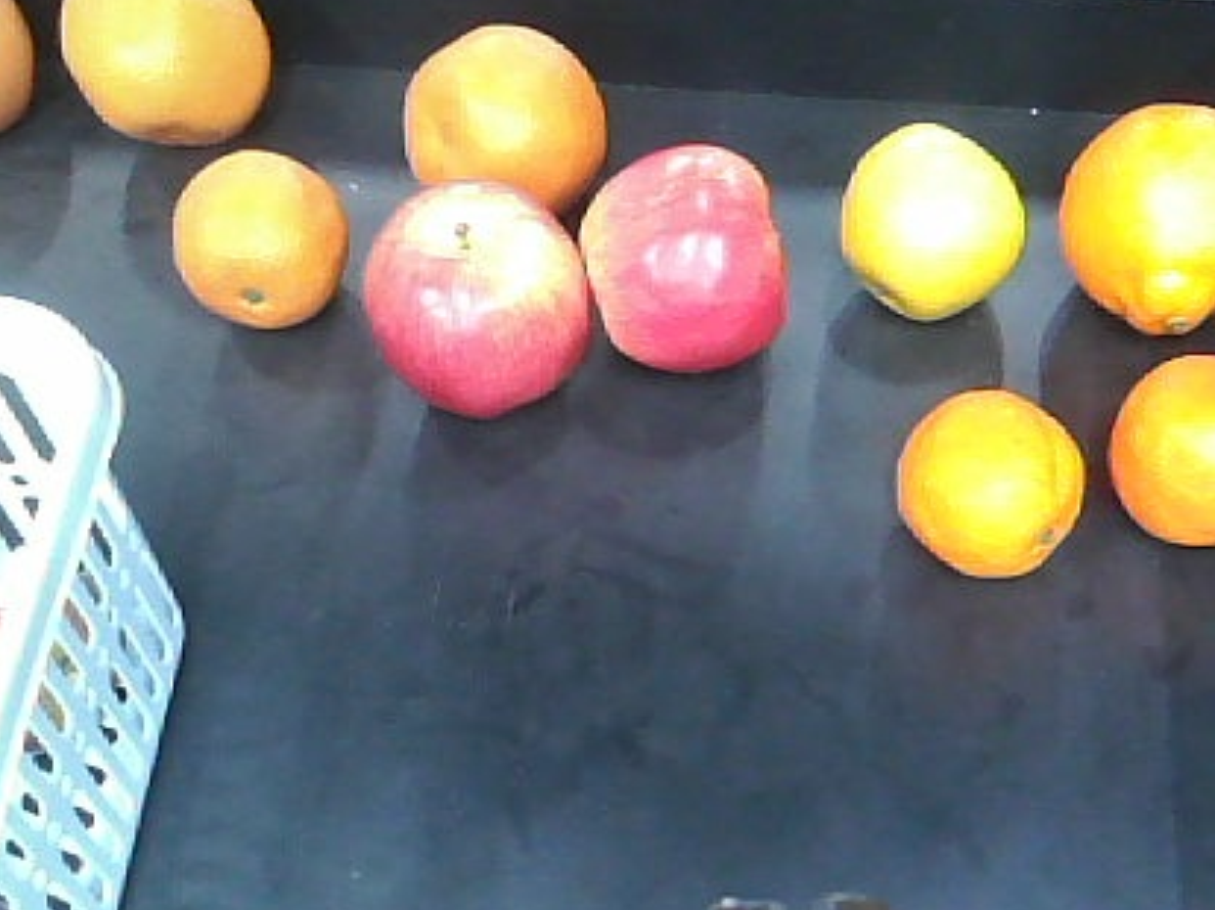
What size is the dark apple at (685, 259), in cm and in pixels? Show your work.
True size ≈ 9.0 cm
Edge pixels: (657, 153), (714, 369)
Size in pixels = √((714 − 657)² + (369 − 153)²) = 223 px
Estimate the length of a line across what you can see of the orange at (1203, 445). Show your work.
True size ≈ 7.4 cm
Edge pixels: (1203, 356), (1203, 544)
Size in pixels = 544 − 356 = 188 px
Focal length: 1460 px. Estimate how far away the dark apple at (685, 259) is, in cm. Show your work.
Depth = focal length × true size ÷ size in pixels = 1460 × 9.0 ÷ 223 = 58.9 cm
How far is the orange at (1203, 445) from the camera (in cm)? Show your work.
Depth = focal length × true size ÷ size in pixels = 1460 × 7.4 ÷ 188 = 57.5 cm
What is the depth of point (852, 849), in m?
0.540
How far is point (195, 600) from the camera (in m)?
0.596
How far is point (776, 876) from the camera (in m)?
0.534
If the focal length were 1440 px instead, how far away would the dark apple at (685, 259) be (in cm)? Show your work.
Depth = focal length × true size ÷ size in pixels = 1440 × 9.0 ÷ 223 = 58.1 cm
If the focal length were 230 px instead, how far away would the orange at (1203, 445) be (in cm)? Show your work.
Depth = focal length × true size ÷ size in pixels = 230 × 7.4 ÷ 188 = 9.1 cm
